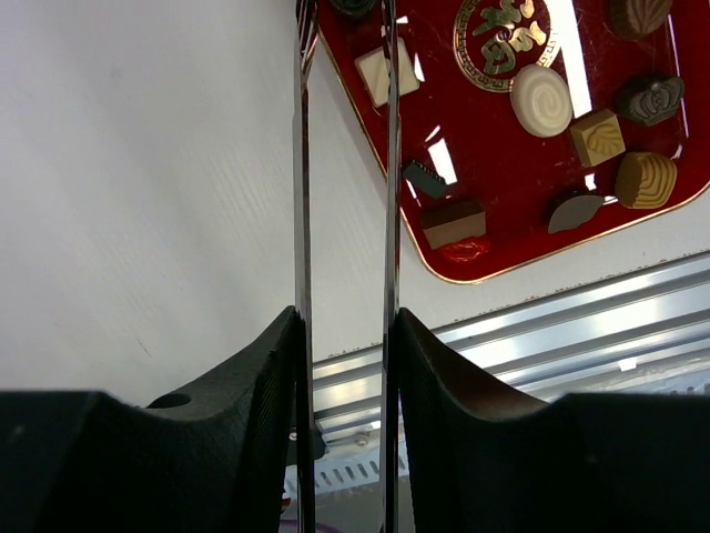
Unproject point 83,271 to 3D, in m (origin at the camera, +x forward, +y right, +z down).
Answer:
(0.296, -0.187, 0.002)

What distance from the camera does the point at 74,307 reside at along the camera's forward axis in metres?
0.31

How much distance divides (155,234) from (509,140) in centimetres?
22.4

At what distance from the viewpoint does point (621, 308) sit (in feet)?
0.94

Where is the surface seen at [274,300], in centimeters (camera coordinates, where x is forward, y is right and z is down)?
(29.7, -5.6, 2.1)

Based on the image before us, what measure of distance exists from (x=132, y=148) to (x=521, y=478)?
0.27 m

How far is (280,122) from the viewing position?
245 mm

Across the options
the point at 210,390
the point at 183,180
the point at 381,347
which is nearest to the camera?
the point at 210,390

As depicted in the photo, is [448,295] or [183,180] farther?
[448,295]

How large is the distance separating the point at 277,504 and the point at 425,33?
0.22m

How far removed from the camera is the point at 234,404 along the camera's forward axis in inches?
2.81

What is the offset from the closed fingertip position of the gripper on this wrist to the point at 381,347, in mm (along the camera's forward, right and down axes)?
(161, 21, 37)

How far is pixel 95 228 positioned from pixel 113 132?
0.216ft

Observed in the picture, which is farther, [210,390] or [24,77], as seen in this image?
[24,77]

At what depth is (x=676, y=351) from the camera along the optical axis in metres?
0.30

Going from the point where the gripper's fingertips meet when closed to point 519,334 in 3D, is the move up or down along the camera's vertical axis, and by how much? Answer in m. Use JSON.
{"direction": "down", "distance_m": 0.027}

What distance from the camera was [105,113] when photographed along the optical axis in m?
0.25

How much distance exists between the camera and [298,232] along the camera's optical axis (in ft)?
0.90

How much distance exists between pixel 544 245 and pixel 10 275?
0.35 m

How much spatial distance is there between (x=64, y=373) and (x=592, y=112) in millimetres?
406

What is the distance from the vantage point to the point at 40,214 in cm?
27.9

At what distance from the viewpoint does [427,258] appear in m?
0.26

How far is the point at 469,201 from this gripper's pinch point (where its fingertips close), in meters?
0.13

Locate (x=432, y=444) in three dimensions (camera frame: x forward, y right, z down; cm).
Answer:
(8.2, 1.4, 3.3)

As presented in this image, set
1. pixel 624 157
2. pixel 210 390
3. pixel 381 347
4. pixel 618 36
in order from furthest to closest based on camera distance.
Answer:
1. pixel 381 347
2. pixel 624 157
3. pixel 618 36
4. pixel 210 390

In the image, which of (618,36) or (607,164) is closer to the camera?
(618,36)

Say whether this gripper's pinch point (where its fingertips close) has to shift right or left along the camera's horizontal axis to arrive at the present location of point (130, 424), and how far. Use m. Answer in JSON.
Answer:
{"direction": "left", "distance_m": 0.018}
